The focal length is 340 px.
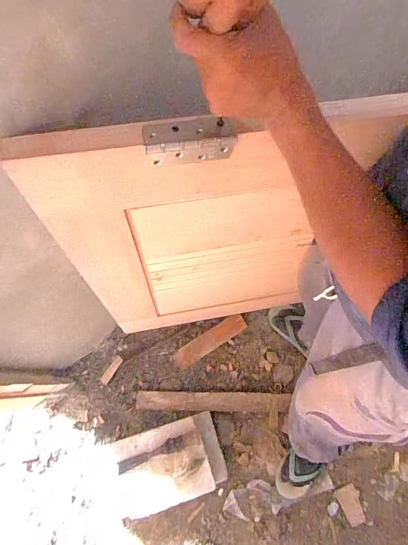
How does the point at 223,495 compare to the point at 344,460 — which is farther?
the point at 344,460

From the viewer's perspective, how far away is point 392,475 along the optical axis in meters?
1.08

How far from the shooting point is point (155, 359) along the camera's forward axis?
1151 mm

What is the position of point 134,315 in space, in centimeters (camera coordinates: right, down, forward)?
(-19.0, 11.8, 93.4)

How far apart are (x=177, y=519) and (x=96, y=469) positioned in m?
0.29

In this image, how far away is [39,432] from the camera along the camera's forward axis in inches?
43.62

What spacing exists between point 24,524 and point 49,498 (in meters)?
0.09

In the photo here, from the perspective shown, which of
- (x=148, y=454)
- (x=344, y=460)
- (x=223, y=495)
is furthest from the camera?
(x=344, y=460)

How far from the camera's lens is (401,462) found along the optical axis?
1.10 meters

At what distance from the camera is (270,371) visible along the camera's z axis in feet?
3.73

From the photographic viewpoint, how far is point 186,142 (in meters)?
0.38

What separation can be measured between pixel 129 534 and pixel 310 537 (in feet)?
1.77

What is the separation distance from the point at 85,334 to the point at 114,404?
0.883ft

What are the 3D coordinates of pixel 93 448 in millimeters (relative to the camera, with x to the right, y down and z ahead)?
(-347, 553, 1068)

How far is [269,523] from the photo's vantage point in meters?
1.02

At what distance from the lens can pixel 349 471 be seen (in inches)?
42.80

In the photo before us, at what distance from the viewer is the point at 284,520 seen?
104.5 cm

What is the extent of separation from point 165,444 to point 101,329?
1.226ft

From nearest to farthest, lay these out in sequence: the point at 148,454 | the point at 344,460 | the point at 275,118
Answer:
1. the point at 275,118
2. the point at 148,454
3. the point at 344,460

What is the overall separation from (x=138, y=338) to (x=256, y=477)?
0.57 meters

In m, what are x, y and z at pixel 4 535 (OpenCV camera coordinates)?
(-0.584, 0.767, 0.989)

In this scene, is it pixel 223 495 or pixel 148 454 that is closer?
pixel 148 454

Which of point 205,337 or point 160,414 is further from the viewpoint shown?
point 205,337
